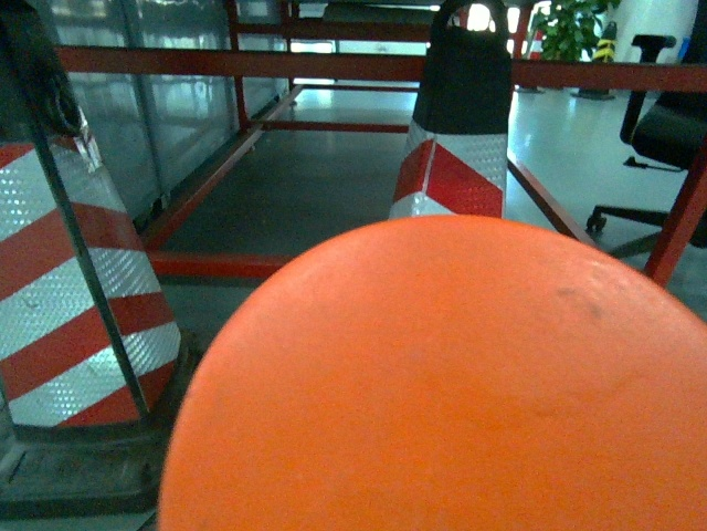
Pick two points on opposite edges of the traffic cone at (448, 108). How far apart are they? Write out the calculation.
Physical size ≈ 11.7 cm
Edges: (415, 107), (509, 112)
Apparent size = √((509 − 415)² + (112 − 107)²) = 94 px
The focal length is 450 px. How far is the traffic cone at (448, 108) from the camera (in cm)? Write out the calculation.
Depth = focal length × physical size / apparent size = 450 × 11.7 / 94 = 56.0 cm
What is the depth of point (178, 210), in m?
1.218
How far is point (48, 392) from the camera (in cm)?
61.6
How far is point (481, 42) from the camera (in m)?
0.503
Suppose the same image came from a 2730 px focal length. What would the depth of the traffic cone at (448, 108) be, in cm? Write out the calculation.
Depth = focal length × physical size / apparent size = 2730 × 11.7 / 94 = 339.8 cm
